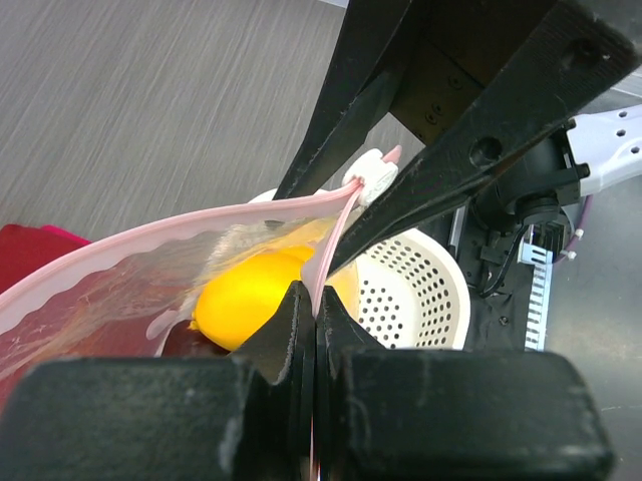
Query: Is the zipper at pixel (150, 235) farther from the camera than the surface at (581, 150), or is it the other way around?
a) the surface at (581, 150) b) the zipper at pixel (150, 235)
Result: a
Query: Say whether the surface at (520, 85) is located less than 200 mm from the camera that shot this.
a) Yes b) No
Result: a
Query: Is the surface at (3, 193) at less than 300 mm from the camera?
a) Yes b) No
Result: b
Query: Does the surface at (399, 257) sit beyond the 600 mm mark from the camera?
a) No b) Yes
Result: a
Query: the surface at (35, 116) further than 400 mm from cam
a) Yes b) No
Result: a
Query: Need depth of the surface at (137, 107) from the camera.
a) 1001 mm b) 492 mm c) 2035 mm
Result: b
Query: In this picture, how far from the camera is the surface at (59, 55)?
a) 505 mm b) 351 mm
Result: a
